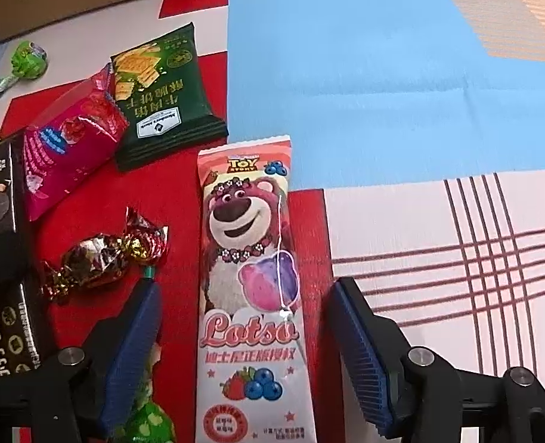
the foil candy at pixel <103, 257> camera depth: 13 cm
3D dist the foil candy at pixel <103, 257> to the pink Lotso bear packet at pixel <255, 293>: 6 cm
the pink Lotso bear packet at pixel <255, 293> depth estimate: 12 cm
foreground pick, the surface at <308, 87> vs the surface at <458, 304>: the surface at <458, 304>
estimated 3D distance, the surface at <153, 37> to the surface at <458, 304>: 22 cm
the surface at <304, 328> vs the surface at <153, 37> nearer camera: the surface at <304, 328>
